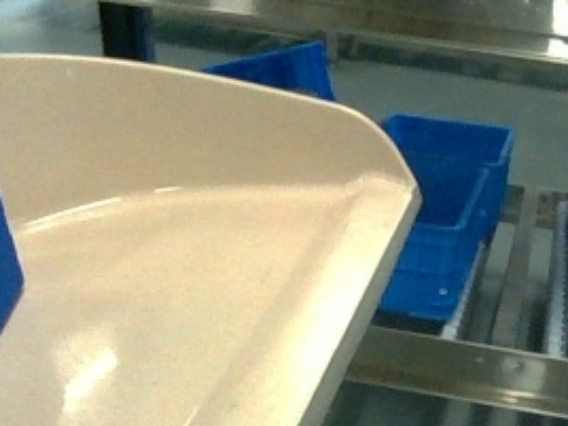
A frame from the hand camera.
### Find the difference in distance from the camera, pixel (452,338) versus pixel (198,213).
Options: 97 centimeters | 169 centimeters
97 centimeters

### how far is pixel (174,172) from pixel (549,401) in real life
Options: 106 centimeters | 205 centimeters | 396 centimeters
106 centimeters

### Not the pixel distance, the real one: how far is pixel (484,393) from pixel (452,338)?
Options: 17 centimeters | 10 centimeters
10 centimeters

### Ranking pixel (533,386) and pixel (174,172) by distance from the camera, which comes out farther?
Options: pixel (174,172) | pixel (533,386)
pixel (533,386)

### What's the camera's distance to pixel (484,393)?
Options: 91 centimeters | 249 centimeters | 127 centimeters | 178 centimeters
127 centimeters

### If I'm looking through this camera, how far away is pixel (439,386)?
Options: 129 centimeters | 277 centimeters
129 centimeters

